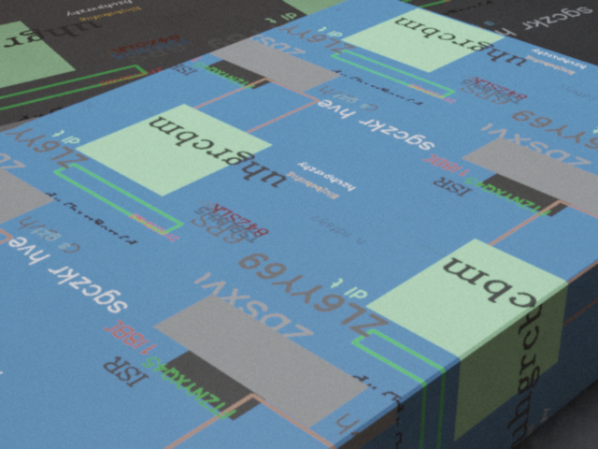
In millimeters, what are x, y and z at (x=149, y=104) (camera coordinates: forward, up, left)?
(444, 44, 55)

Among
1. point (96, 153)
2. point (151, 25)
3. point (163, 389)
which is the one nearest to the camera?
point (163, 389)

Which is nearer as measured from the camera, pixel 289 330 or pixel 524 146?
pixel 289 330

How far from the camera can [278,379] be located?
1.003 ft

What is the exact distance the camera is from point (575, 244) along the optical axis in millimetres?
360

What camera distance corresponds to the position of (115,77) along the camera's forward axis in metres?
0.59

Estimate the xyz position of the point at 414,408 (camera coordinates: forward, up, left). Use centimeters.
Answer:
(30.5, -4.7, -2.9)

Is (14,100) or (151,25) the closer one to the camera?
(14,100)

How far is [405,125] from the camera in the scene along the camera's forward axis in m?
0.43

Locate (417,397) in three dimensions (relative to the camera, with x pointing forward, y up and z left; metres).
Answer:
(0.304, -0.044, -0.030)

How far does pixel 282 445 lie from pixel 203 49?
365mm

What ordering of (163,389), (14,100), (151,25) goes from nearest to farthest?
(163,389) < (14,100) < (151,25)

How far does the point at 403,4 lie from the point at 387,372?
0.26 metres

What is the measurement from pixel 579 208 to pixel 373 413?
0.397 ft

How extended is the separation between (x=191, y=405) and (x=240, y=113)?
0.16 meters

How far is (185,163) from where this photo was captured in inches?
15.93

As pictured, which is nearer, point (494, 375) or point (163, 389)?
point (163, 389)

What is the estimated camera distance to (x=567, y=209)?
37.8 cm

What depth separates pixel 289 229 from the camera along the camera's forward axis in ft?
1.21

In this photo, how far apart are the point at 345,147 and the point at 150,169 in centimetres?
6.7

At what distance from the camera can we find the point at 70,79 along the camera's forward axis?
586 millimetres

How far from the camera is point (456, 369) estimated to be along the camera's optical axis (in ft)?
1.03

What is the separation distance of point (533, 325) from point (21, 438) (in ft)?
0.47
